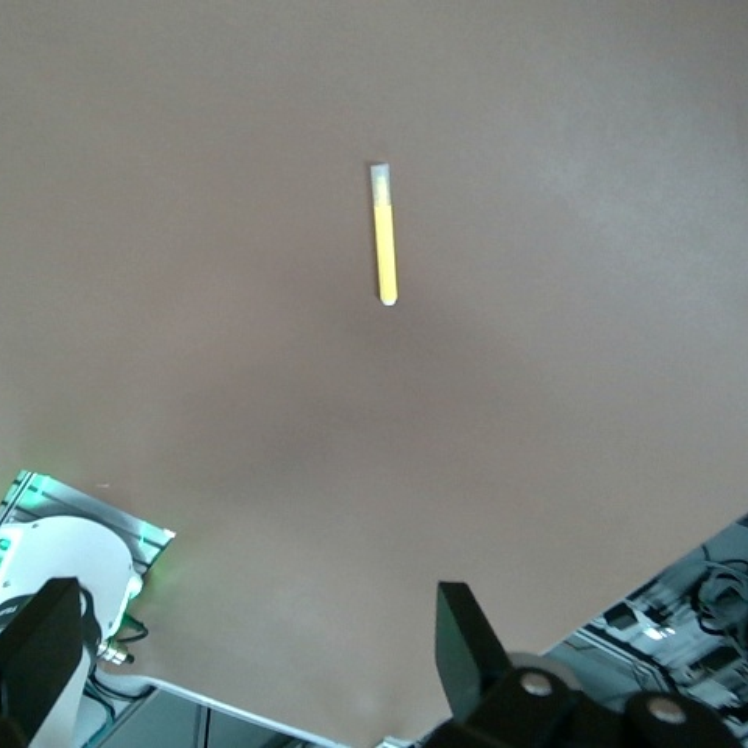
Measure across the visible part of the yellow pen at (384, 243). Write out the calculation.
True span ~ 13.3 cm
Edges: (379, 164), (389, 306)
Span in the image = sqrt((389 - 379)**2 + (306 - 164)**2) = 142 px
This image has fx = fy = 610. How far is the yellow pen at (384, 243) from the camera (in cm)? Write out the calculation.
Depth = focal length * true span / span in the image = 610 * 13.3 / 142 = 57.1 cm
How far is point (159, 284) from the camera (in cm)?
57.8
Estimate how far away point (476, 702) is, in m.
0.114
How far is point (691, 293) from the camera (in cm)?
60.1
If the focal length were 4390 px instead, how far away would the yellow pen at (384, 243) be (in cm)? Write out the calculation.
Depth = focal length * true span / span in the image = 4390 * 13.3 / 142 = 411.2 cm
